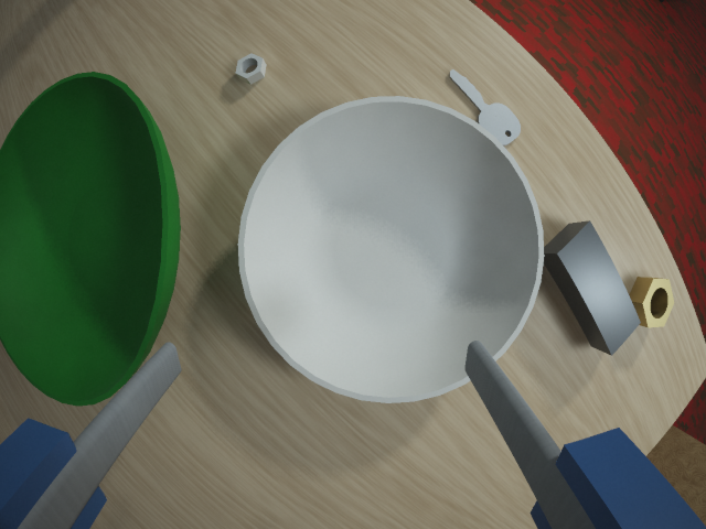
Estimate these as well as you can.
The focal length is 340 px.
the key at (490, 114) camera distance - 17.0cm
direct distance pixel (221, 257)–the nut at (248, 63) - 12.0cm
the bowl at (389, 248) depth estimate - 17.4cm
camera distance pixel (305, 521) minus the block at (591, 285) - 3.7cm
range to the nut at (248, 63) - 17.4cm
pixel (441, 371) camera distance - 15.4cm
